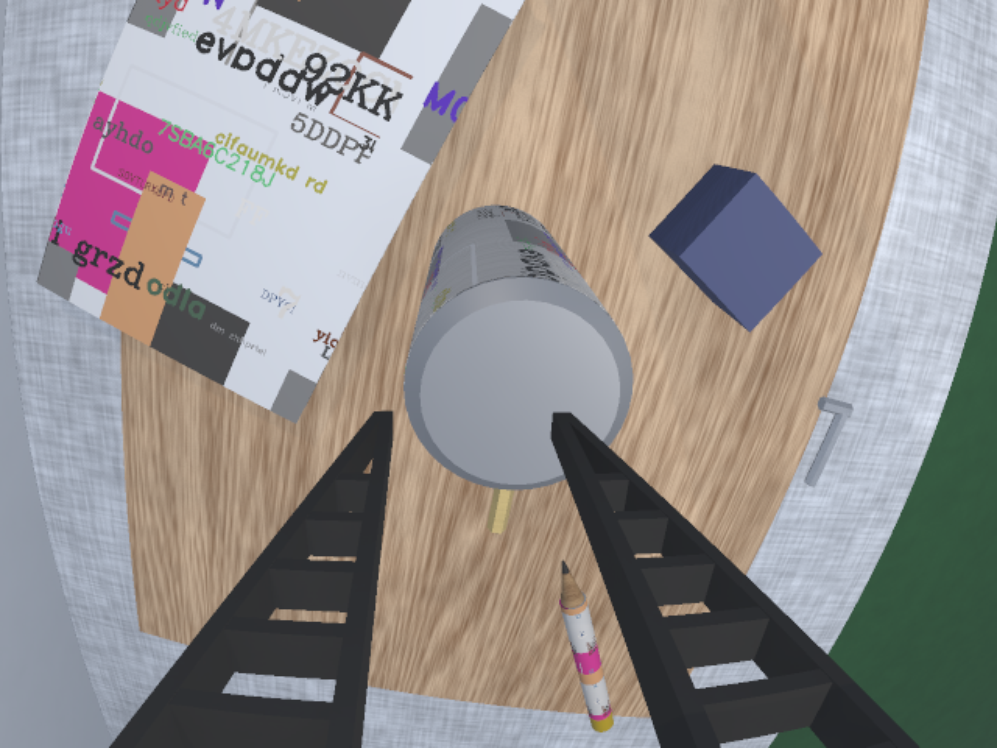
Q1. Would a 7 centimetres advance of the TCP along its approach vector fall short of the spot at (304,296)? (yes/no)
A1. Yes.

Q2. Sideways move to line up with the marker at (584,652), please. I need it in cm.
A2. Right by 8 centimetres.

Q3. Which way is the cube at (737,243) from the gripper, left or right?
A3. Right.

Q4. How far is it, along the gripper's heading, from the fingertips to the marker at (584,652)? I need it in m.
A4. 0.13 metres.

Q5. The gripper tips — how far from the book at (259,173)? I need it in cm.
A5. 16 centimetres.

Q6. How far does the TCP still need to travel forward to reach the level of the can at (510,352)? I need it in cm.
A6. 1 centimetre.

